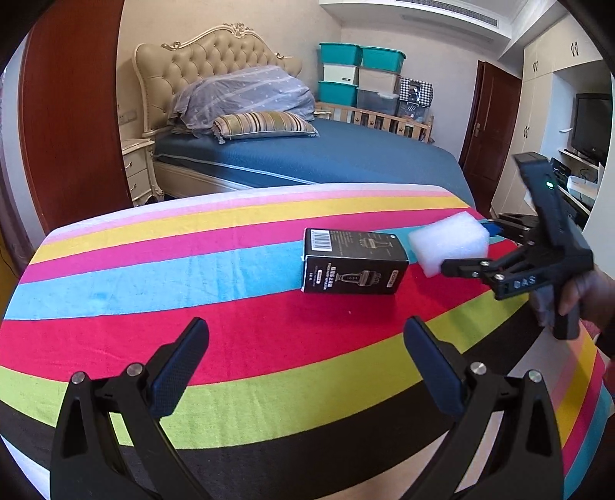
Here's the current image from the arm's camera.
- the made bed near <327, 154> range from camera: 99 centimeters
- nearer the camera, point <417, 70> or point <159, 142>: point <159, 142>
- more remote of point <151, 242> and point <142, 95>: point <142, 95>
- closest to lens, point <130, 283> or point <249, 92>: point <130, 283>
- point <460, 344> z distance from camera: 16 centimeters
